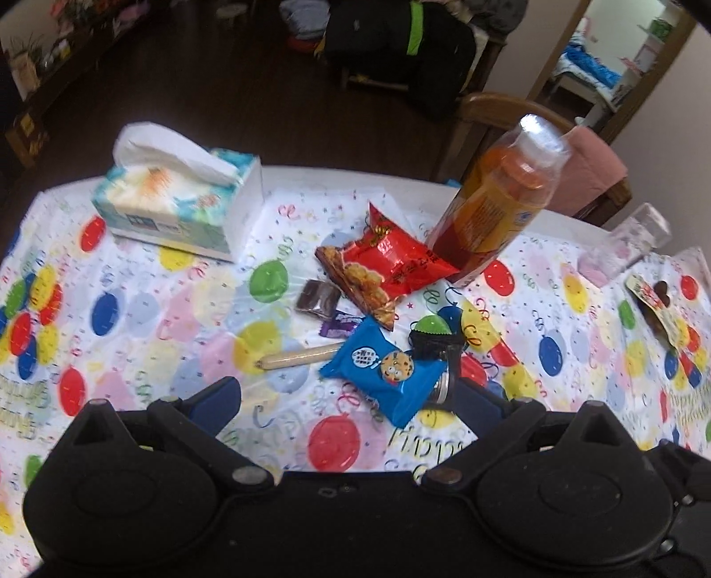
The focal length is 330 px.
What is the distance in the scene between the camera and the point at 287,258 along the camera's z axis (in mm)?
318

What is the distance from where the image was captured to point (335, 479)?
6.0 cm

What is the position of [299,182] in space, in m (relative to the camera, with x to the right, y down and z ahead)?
(-0.057, -0.137, 0.359)

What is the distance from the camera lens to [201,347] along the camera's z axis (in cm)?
27.4

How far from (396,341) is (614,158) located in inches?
25.35

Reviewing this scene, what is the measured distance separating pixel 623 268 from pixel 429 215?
0.916ft

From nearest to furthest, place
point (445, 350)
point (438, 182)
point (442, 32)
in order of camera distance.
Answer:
point (445, 350) → point (438, 182) → point (442, 32)

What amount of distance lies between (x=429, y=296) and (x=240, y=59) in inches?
86.00

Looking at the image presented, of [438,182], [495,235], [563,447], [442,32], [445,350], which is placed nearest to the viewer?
[563,447]

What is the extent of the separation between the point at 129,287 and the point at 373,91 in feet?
5.766

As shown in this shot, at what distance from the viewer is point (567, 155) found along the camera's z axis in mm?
183

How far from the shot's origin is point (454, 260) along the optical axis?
296 mm

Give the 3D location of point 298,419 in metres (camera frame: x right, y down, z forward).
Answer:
(-0.042, 0.098, 0.264)

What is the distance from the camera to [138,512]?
43 millimetres

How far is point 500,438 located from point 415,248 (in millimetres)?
216

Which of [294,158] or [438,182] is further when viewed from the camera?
[294,158]

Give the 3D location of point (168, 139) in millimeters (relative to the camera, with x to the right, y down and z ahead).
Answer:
(-153, -138, 225)

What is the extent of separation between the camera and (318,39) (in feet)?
5.336

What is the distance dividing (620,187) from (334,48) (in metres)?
1.303

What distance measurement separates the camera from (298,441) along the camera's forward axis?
0.256 metres

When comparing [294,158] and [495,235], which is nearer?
[495,235]

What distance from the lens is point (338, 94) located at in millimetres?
1514

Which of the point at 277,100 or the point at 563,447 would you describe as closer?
the point at 563,447
